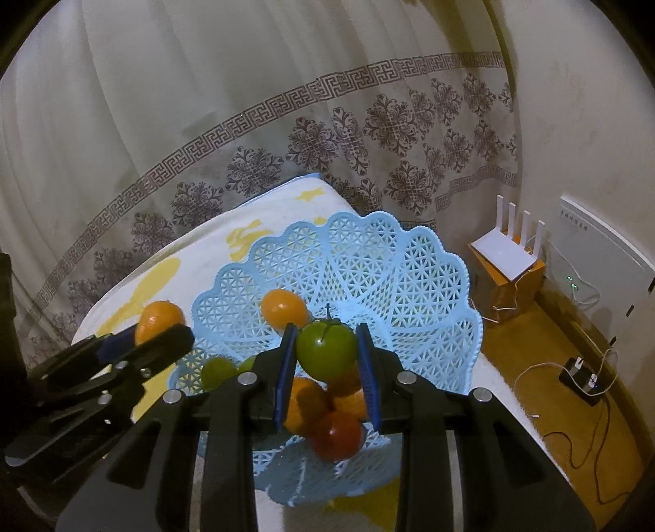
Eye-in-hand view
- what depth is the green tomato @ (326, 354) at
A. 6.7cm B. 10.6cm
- B. 10.6cm
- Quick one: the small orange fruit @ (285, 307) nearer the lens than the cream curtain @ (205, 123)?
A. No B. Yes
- B. Yes
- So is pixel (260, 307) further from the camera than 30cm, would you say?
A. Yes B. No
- B. No
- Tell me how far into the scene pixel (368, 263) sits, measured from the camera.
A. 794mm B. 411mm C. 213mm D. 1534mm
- C. 213mm
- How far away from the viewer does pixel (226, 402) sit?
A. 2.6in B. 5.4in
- A. 2.6in
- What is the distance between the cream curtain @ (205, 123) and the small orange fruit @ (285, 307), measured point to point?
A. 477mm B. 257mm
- A. 477mm
